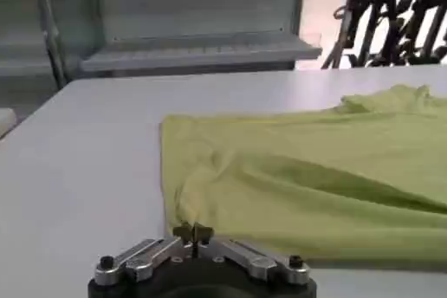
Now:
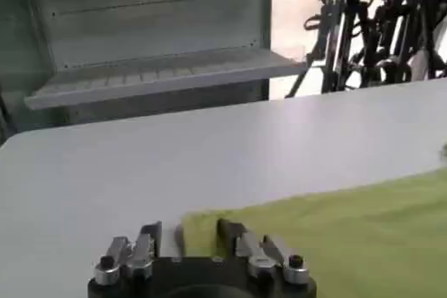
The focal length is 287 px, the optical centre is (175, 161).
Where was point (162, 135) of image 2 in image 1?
[170, 87]
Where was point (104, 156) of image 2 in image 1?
[129, 95]
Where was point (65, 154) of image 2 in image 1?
[105, 93]
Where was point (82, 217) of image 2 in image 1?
[110, 120]
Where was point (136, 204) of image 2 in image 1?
[141, 117]
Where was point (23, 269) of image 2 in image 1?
[78, 135]
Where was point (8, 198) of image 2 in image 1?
[70, 110]
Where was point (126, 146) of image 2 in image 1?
[144, 91]
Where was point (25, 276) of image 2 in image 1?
[79, 138]
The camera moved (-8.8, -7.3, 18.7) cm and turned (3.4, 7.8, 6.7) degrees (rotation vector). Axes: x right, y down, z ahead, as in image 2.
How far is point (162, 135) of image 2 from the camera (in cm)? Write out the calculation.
Same point in image 1: (170, 87)
Lens distortion: small
Without the rotation = (170, 87) rotated by (-3.4, -7.8, -6.7) degrees = (123, 107)
Shift in x = 123 − 162 = -39 px
Pixels from centre = 123 − 175 = -52 px
Depth = (focal length × move right − pixels from centre × move ahead) ÷ shift = (287 × (-8.8) − (-52) × 18.7) ÷ (-39) = (-2525.6 − (-972.4)) ÷ (-39) = -1553.2 ÷ (-39) = 39.8 cm
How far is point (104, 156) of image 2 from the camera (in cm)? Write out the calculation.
Same point in image 1: (129, 95)
Lens distortion: small
Without the rotation = (129, 95) rotated by (-3.4, -7.8, -6.7) degrees = (82, 119)
Shift in y = 119 − 156 = -37 px
Pixels from centre = 119 − 161 = -42 px
Depth = (focal length × move down − pixels from centre × move ahead) ÷ shift = (287 × (-7.3) − (-42) × 18.7) ÷ (-37) = (-2095.1 − (-785.4)) ÷ (-37) = -1309.7 ÷ (-37) = 35.4 cm
